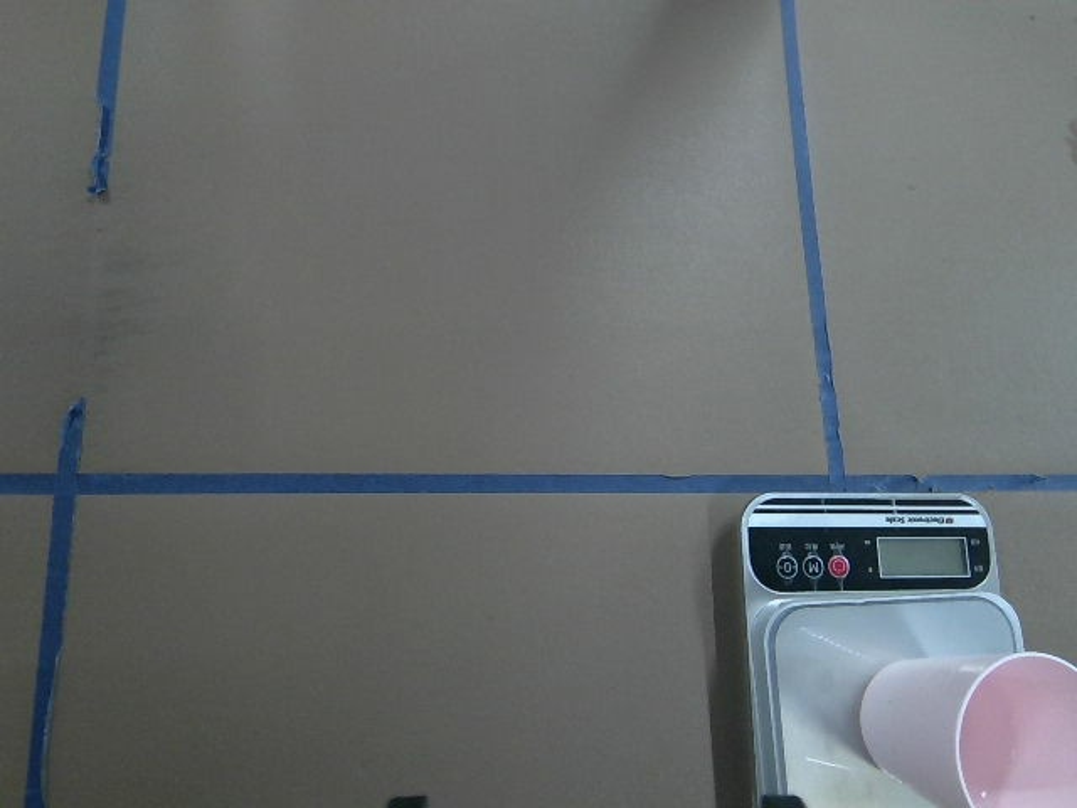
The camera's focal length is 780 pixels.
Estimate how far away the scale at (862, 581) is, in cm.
41.9
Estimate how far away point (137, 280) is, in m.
0.398
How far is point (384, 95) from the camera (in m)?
0.443
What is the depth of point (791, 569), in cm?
40.7
